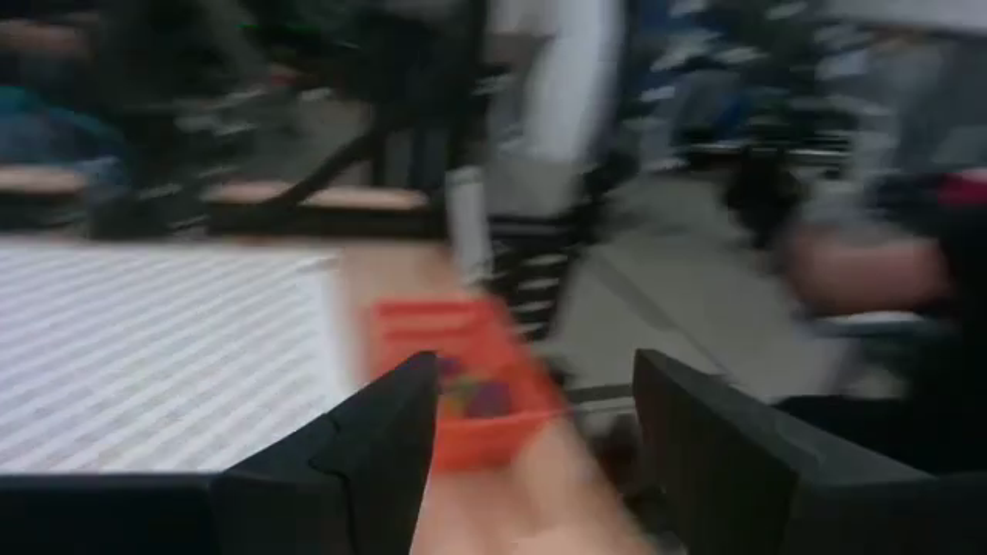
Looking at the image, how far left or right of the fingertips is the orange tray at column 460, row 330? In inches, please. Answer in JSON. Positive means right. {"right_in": -2}
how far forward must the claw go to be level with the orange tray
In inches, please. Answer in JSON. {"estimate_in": 13}
